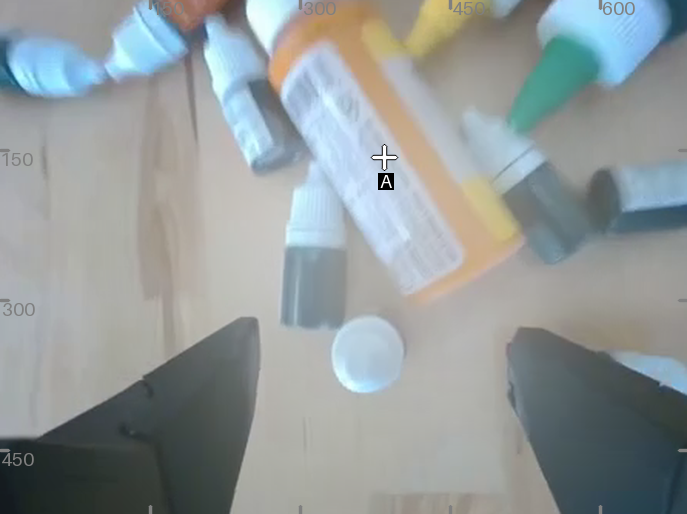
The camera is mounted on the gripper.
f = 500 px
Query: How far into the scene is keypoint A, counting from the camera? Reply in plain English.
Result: Along the camera's viewing axis, keypoint A is 0.116 metres out.
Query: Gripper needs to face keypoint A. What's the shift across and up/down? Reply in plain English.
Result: The end effector points straight at keypoint A after shifting 0.001 metres left and 0.037 metres up.
